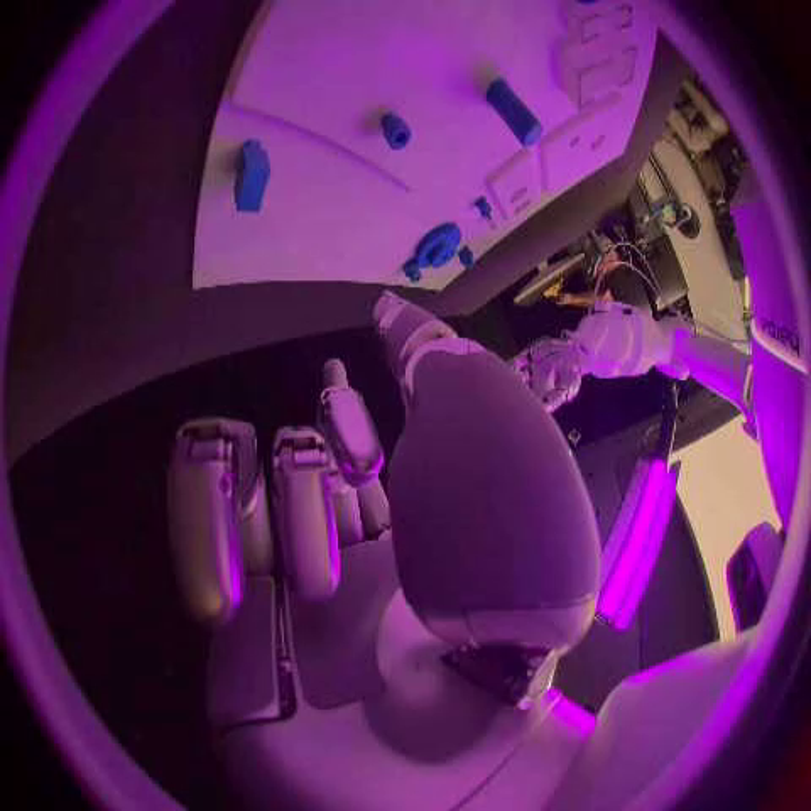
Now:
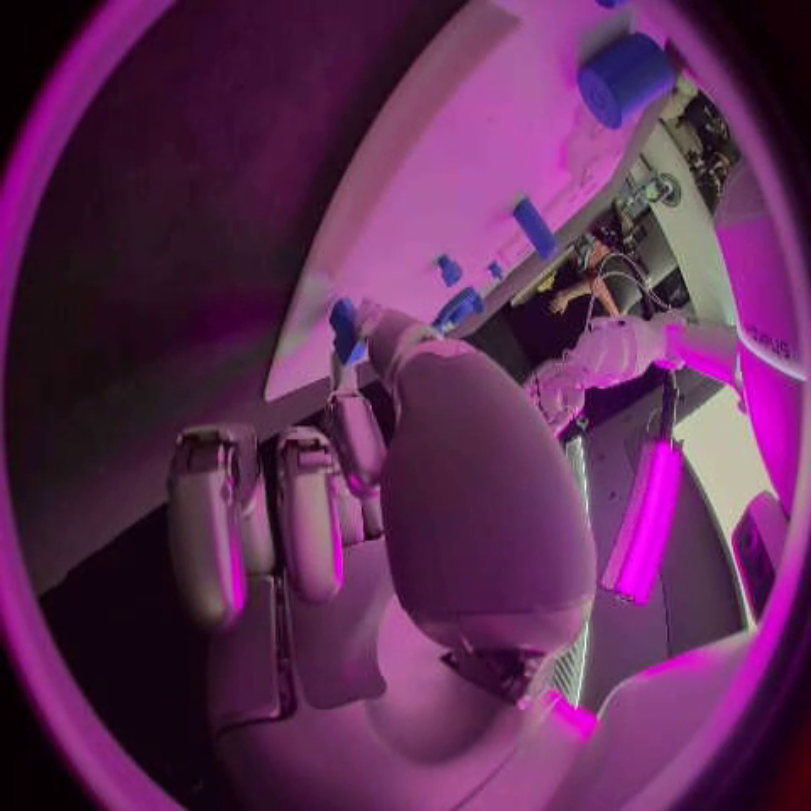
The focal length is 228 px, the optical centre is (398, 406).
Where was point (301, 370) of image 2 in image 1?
[235, 256]
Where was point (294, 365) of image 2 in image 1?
[225, 243]
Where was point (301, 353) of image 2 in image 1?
[231, 227]
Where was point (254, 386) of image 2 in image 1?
[181, 261]
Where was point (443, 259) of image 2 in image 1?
[389, 117]
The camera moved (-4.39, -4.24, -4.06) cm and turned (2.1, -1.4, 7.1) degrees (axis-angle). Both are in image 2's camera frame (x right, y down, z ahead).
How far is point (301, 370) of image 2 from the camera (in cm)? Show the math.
In image 1: (235, 256)
Lens distortion: too large to triangulate
Depth by eye ≈ 16.8 cm
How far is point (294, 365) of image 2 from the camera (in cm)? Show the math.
In image 1: (225, 243)
Lens distortion: too large to triangulate
Depth by eye ≈ 15.3 cm
